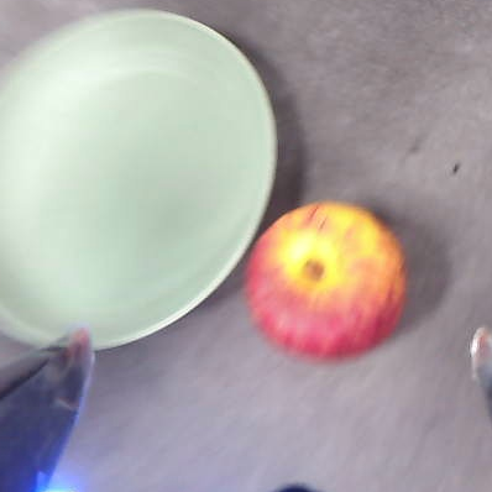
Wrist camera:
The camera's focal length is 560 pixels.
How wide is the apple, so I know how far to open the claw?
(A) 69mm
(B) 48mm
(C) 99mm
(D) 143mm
A
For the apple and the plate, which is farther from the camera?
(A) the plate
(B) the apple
A
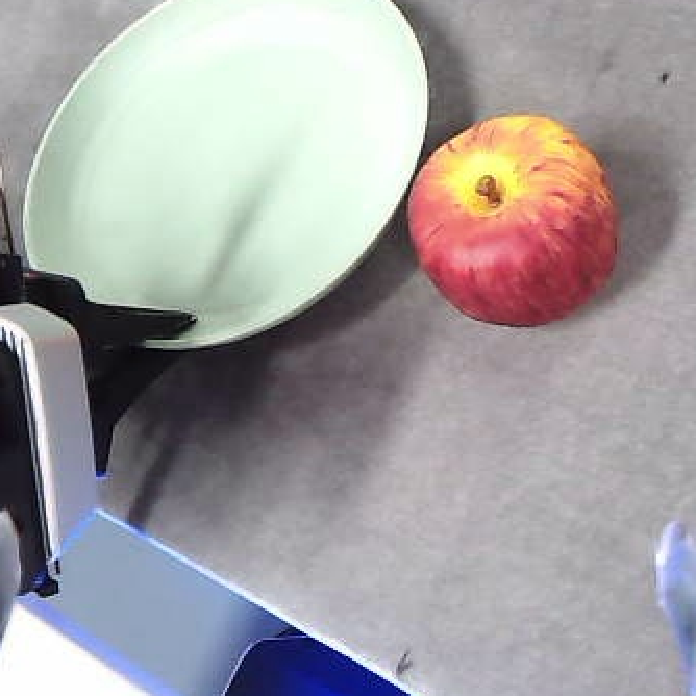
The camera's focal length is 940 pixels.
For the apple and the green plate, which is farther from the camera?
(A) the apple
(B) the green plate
B
